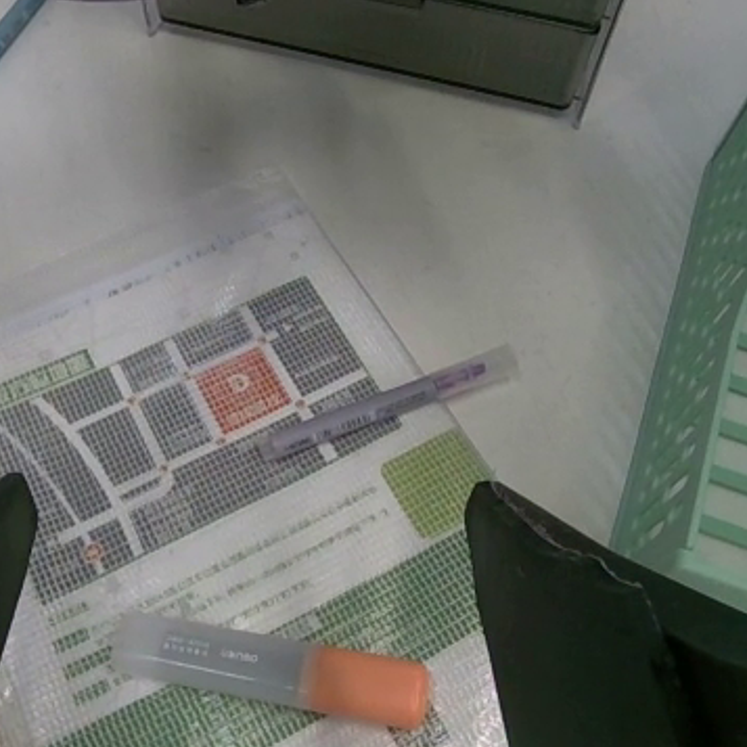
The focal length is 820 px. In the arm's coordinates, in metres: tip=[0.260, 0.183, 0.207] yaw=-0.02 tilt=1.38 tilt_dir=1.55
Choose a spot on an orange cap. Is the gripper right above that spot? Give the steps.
Orange cap: at (354, 685)
Spot straight below the gripper: (268, 675)
Gap right in the image ≈ 0.031 m
Gap up in the image ≈ -0.003 m
Image right, in the arm's axes = (cos(yaw), sin(yaw)) = (cos(-0.02), sin(-0.02)) = (1.000, -0.020)
Image up, in the arm's axes = (-sin(yaw), cos(yaw)) = (0.020, 1.000)
Move = gap right × image right + gap up × image up = 0.031 × (1.000, -0.020) + (-0.003) × (0.020, 1.000) = (0.031, -0.004) m
New position = tip + move = (0.260, 0.183) + (0.031, -0.004) = (0.291, 0.179) m
Distance to move = √(0.031² + (-0.004)²) = 0.031 m
Lined up (within 0.02 m)? 0.031 ≥ 0.02, so no
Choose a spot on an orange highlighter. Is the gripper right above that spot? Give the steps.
Orange highlighter: at (266, 668)
Spot straight below the gripper: (268, 675)
Gap right in the image ≈ 0.000 m
Gap up in the image ≈ 0.003 m
Image right, in the arm's axes = (cos(yaw), sin(yaw)) = (cos(-0.02), sin(-0.02)) = (1.000, -0.020)
Image up, in the arm's axes = (-sin(yaw), cos(yaw)) = (0.020, 1.000)
Move = gap right × image right + gap up × image up = 0.000 × (1.000, -0.020) + 0.003 × (0.020, 1.000) = (0.000, 0.003) m
New position = tip + move = (0.260, 0.183) + (0.000, 0.003) = (0.260, 0.186) m
Distance to move = √(0.000² + 0.003²) = 0.003 m
Lined up (within 0.02 m)? 0.003 < 0.02, so yes
